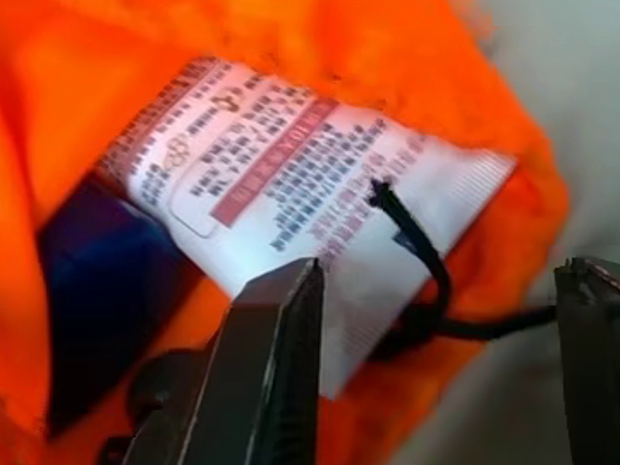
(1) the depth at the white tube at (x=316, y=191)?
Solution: ~11.1 cm
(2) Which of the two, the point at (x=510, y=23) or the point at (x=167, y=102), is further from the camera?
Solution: the point at (x=510, y=23)
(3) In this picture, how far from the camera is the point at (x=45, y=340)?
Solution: ~10.6 cm
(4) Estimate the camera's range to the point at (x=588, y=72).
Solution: ~12.6 cm
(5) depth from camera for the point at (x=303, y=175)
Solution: ~11.1 cm
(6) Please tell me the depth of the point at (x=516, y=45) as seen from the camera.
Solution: ~13.5 cm
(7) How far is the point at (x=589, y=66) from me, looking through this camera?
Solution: ~12.7 cm
